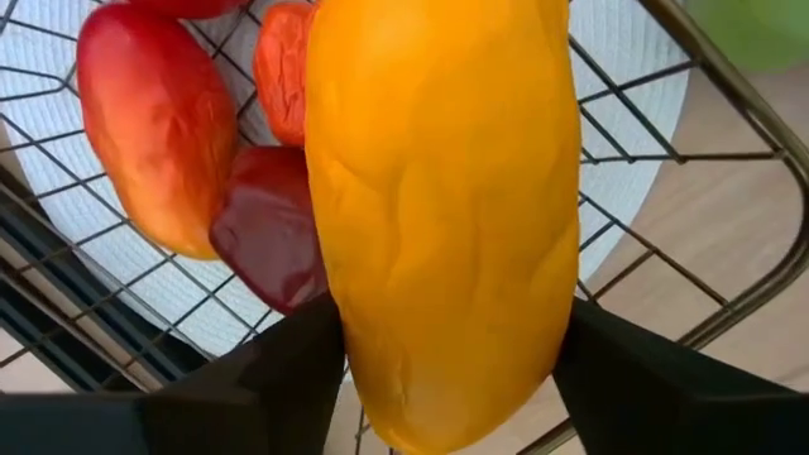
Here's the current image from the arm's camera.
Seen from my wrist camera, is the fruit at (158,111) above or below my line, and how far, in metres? Up by 0.044 m
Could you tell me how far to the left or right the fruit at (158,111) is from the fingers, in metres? Left by 0.113 m
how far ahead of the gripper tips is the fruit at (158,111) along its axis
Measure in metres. 0.077 m
